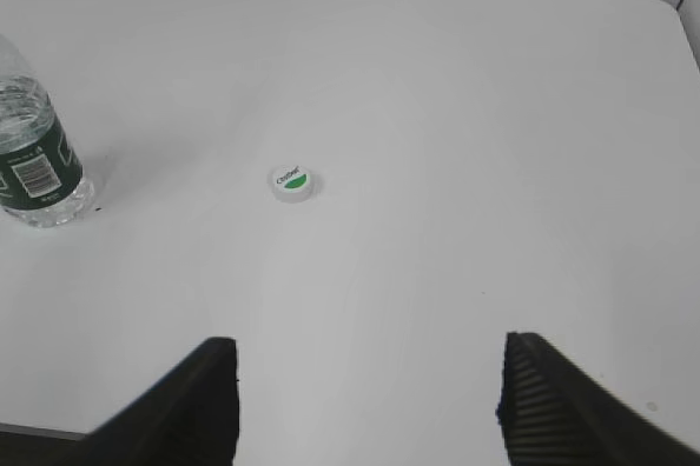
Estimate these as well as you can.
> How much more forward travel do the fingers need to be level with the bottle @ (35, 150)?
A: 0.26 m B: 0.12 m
A
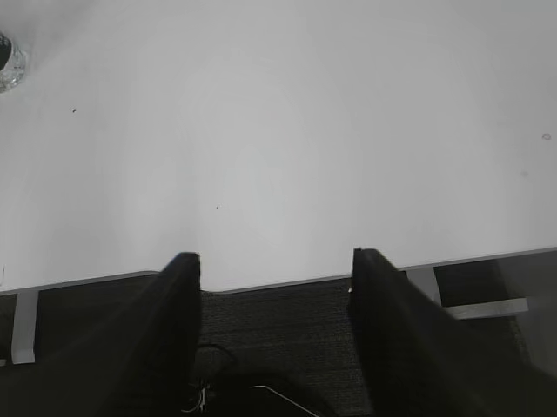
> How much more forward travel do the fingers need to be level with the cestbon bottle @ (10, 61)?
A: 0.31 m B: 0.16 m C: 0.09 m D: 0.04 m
A
